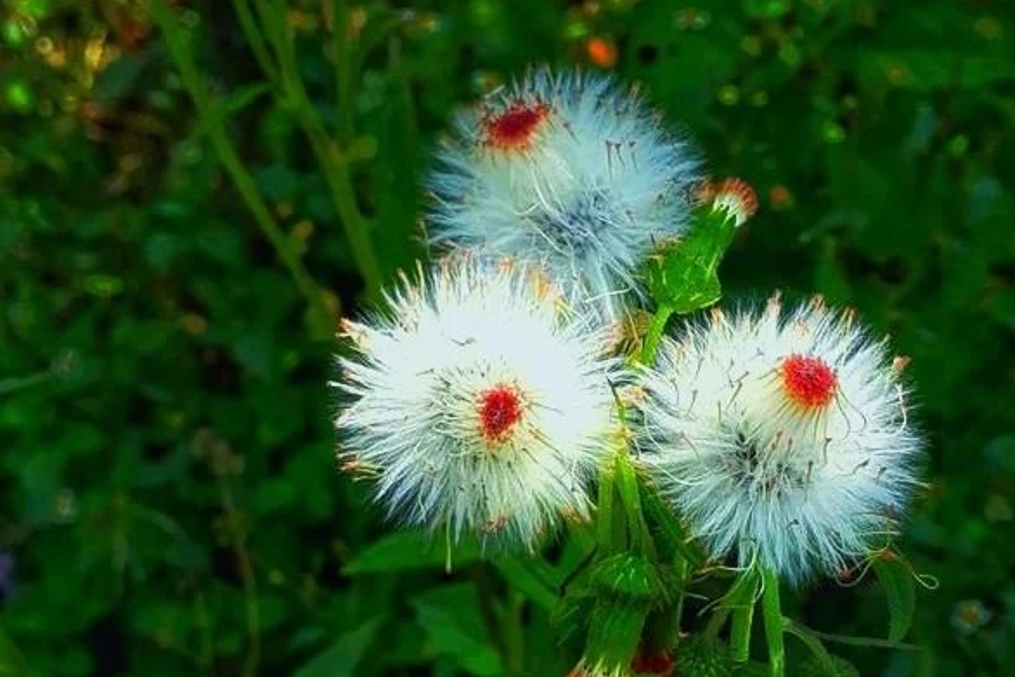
To fit around the white fluffy seed head at (782, 438), the fingers should spread 2.4 cm.
The distance between the camera and the white fluffy seed head at (782, 438) comes out to 17.9 cm.
